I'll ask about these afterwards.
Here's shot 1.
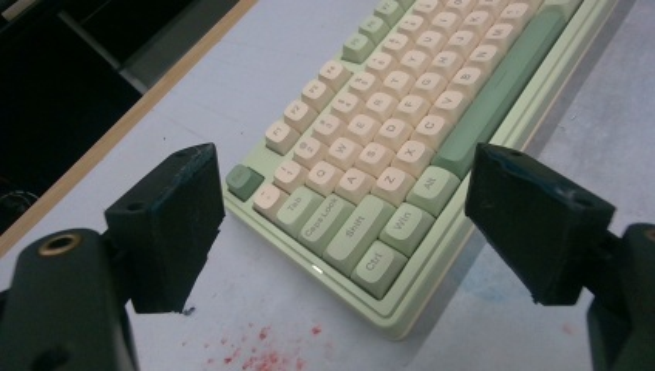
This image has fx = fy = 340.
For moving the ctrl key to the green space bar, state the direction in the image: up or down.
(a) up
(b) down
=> a
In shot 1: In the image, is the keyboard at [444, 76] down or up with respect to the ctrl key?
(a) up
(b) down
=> a
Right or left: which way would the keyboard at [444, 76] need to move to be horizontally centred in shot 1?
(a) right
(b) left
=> b
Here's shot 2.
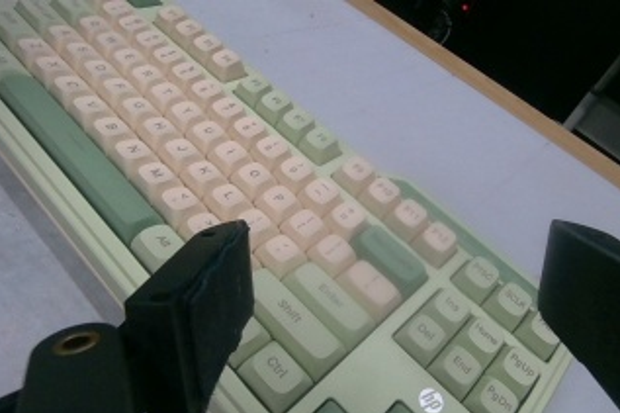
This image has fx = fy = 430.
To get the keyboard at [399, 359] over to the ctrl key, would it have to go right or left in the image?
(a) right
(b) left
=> b
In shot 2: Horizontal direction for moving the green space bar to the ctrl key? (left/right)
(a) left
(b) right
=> b
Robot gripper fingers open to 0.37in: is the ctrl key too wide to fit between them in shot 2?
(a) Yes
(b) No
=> a
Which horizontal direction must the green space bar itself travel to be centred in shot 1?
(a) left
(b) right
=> a
